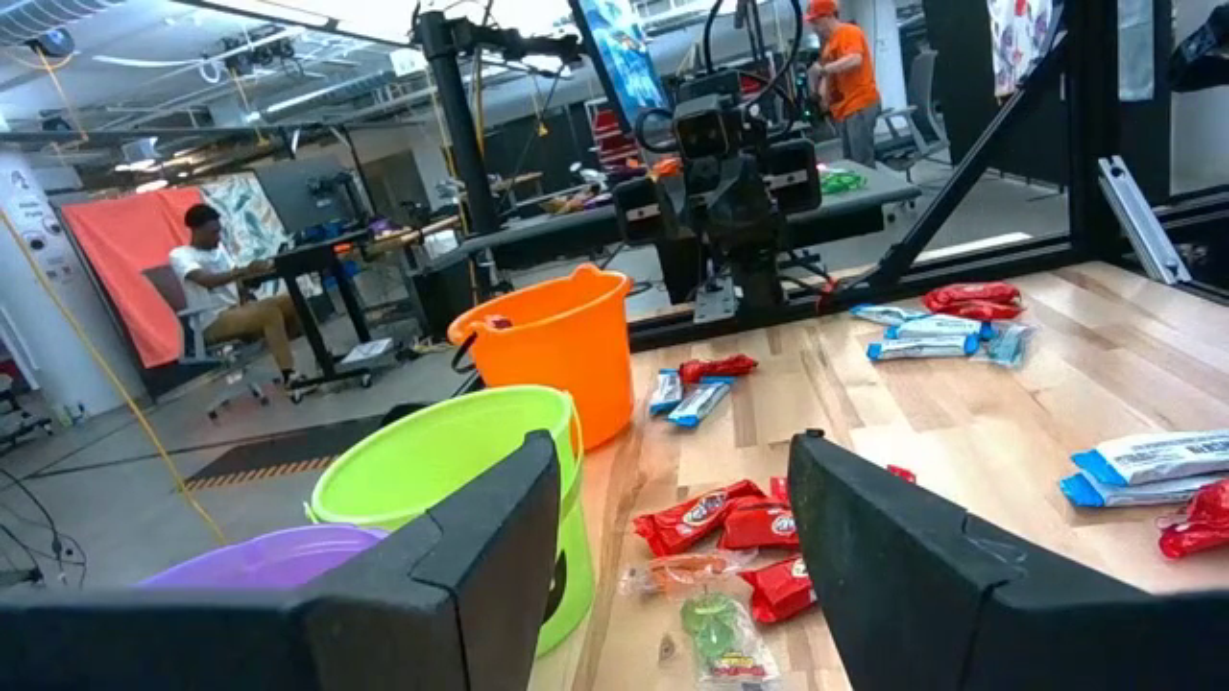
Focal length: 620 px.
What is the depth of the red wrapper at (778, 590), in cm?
31.0
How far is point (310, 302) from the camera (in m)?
4.591
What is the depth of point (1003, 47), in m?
3.451
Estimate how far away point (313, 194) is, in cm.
417.0
